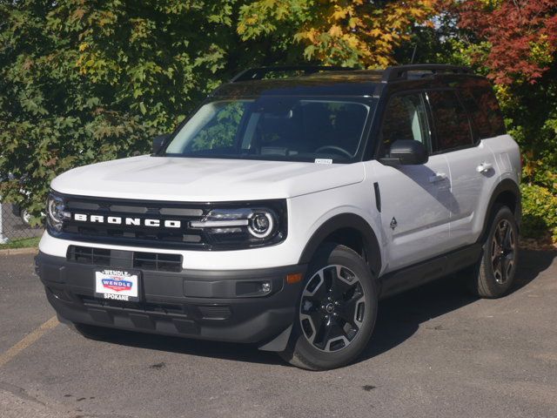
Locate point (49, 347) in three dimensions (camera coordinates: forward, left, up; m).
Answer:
(6.98, 1.57, -0.95)

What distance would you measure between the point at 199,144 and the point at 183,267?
1.81 m

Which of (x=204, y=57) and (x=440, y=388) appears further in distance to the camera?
(x=204, y=57)

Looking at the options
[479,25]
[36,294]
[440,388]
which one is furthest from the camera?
[479,25]

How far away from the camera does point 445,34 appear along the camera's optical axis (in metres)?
12.9

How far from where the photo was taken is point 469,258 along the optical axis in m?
8.05

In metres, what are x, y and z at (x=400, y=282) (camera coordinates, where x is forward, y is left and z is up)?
(7.11, -0.85, -0.51)

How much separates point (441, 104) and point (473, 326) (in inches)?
67.8

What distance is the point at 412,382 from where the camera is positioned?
20.0ft

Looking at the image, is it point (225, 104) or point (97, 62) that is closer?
point (225, 104)

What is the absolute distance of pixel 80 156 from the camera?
12.0 metres

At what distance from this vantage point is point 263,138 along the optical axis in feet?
23.9

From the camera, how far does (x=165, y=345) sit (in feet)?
23.0

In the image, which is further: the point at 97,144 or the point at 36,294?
the point at 97,144

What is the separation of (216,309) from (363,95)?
6.75ft

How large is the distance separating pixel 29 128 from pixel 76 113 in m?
0.65

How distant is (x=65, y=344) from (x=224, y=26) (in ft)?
19.0

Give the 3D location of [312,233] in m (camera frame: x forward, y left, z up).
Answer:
(6.13, -0.21, -0.15)

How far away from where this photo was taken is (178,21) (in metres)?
11.8

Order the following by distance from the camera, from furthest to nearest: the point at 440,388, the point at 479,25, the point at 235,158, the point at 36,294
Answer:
the point at 479,25
the point at 36,294
the point at 235,158
the point at 440,388

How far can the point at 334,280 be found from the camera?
21.0 ft

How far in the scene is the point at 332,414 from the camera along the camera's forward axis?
5.51 metres

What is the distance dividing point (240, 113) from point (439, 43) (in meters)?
6.05
